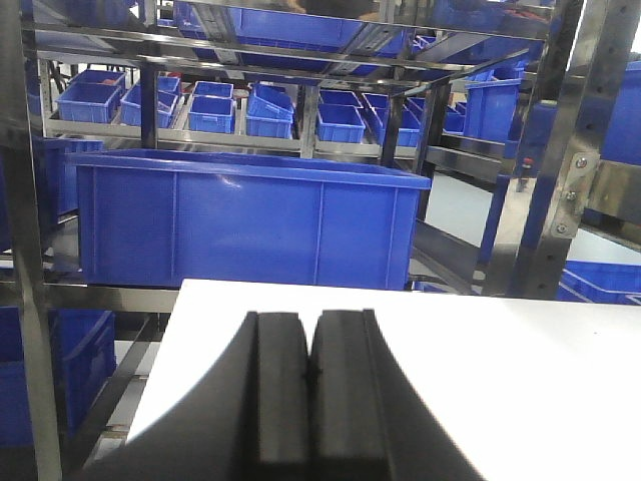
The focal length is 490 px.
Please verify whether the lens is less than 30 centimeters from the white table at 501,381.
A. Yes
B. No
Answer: B
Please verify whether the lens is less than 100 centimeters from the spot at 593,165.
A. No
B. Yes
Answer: B
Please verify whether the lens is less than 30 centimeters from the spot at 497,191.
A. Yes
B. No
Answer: B
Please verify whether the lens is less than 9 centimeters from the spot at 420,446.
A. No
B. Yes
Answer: B
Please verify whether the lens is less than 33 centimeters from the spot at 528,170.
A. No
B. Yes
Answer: A
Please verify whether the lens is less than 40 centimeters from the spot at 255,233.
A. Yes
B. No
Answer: B
